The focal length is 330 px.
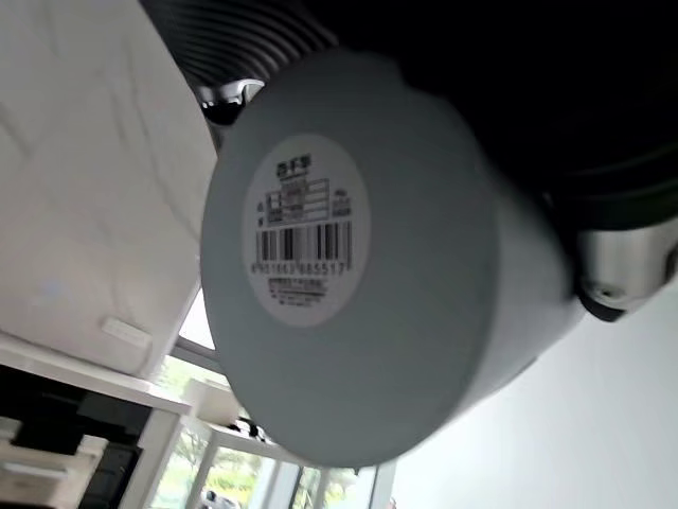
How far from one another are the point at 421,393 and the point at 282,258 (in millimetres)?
39

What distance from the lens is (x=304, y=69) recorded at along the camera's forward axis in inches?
2.57

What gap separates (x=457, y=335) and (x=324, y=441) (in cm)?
3.5

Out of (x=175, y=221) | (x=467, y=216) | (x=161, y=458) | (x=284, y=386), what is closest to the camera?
(x=467, y=216)

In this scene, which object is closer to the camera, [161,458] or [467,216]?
[467,216]

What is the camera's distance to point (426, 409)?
2.08 inches

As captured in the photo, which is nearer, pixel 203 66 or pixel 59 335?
pixel 203 66

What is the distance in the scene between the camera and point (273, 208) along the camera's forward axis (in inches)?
2.86

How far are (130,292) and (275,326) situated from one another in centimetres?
126.7

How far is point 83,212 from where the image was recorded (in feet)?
3.379

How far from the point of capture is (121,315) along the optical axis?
110.4 cm

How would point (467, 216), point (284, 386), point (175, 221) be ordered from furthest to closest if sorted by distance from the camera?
point (175, 221), point (284, 386), point (467, 216)

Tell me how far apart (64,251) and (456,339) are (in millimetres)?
1324

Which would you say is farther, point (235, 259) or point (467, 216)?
point (235, 259)

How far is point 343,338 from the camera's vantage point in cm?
6.2

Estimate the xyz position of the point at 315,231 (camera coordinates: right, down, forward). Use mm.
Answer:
(-6, -9, 66)

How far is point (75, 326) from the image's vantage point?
3.420 feet

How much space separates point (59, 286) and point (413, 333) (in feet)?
4.342

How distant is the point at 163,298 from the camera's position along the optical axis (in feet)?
3.832

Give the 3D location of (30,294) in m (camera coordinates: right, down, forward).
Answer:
(-0.954, 0.059, 0.985)

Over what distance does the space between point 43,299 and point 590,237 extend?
135.4 centimetres

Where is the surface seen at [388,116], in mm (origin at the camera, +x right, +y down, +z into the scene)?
(7, -26, 55)

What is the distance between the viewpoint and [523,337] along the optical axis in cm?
6.2
